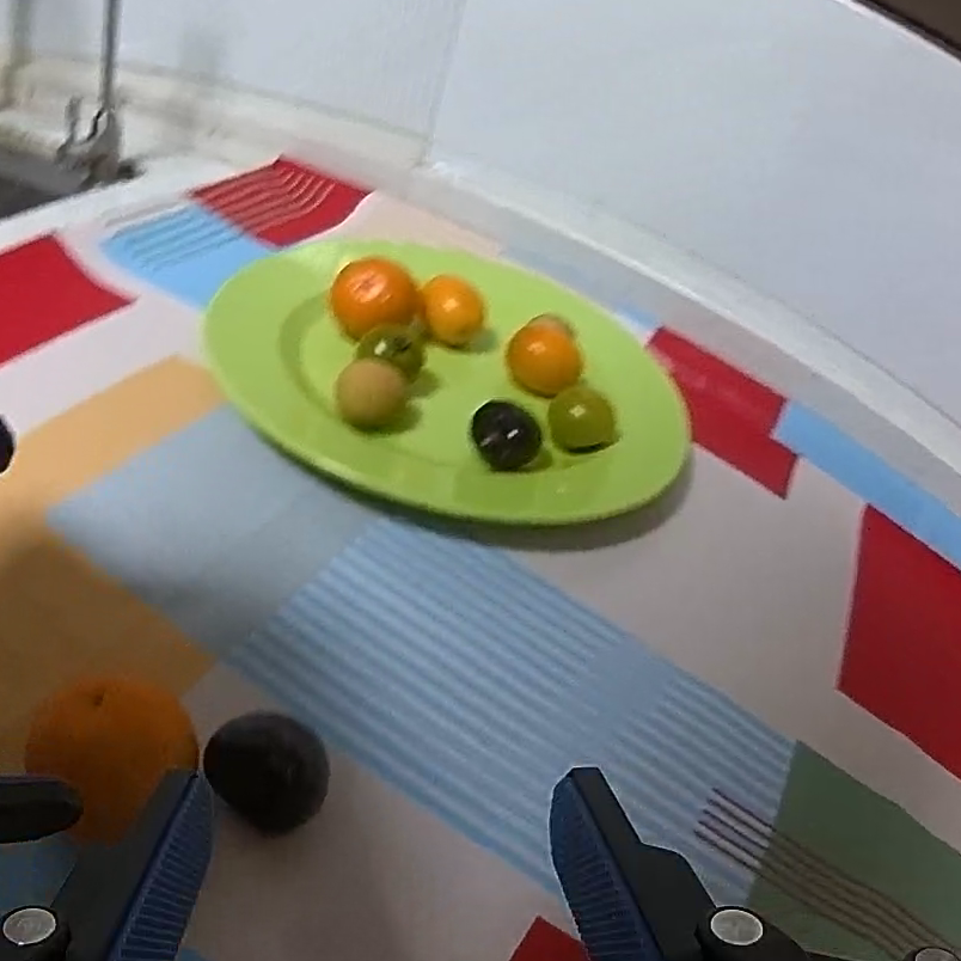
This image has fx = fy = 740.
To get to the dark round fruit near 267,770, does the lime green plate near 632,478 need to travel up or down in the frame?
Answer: Down
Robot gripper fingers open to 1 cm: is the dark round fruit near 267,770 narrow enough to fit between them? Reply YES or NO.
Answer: NO
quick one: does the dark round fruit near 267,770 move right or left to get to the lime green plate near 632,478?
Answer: Right
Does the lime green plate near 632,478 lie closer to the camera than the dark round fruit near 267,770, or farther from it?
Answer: Farther
